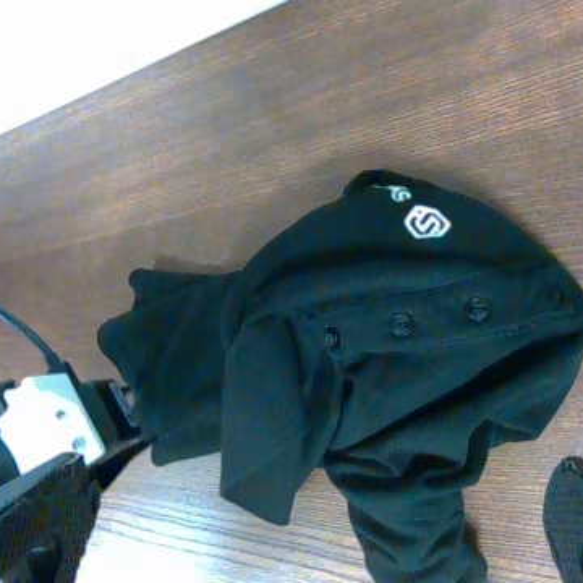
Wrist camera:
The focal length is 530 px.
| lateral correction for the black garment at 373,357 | right |
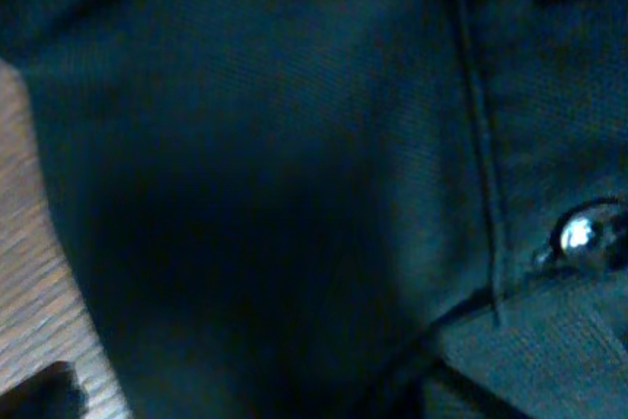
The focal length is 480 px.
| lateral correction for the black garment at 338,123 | right |
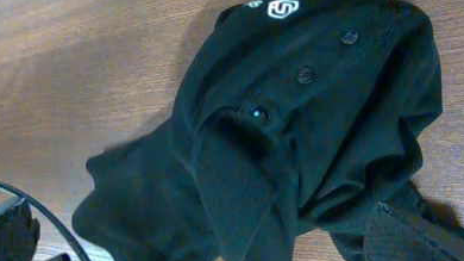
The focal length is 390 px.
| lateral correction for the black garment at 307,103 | right |
